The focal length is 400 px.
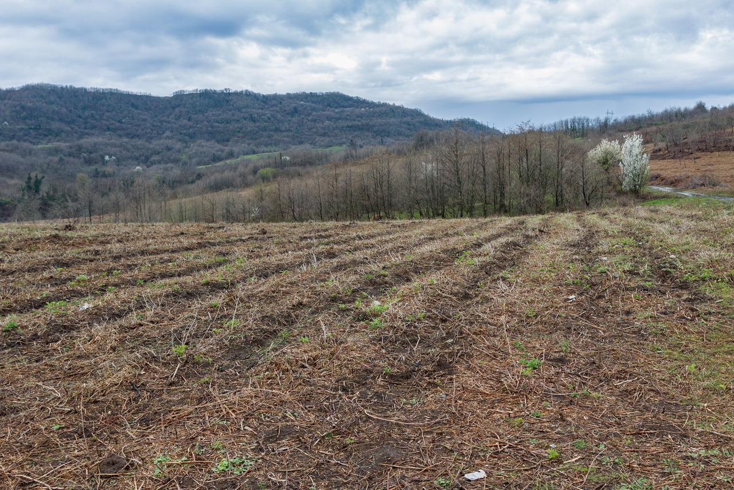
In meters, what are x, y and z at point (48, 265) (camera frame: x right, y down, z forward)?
(-8.57, 0.56, 10.69)

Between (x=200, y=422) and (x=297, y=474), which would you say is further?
(x=200, y=422)

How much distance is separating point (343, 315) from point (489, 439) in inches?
139

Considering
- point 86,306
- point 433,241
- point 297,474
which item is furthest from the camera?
point 433,241

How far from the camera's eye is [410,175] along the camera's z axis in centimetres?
5984

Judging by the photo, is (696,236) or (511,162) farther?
(511,162)

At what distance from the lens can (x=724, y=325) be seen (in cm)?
623

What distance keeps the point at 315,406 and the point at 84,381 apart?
9.61 feet

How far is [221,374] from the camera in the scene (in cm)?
514

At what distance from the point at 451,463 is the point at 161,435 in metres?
2.87

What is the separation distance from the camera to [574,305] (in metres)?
7.27

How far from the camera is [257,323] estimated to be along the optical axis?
6527 millimetres

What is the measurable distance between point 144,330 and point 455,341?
492cm

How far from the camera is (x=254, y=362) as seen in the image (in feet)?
17.9

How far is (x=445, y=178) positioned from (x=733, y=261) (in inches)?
1883

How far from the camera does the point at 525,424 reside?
414 cm

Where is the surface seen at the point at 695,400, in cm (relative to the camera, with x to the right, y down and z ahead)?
(368, 174, 445)

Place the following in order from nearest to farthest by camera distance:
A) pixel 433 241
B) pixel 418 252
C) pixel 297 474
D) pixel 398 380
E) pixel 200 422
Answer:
pixel 297 474
pixel 200 422
pixel 398 380
pixel 418 252
pixel 433 241

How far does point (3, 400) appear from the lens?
4.52 m

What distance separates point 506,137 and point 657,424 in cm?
5841

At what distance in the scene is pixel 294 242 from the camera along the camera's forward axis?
589 inches

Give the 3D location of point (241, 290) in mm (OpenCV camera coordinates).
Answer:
(-2621, 938, 8273)

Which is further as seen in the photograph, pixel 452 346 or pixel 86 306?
pixel 86 306
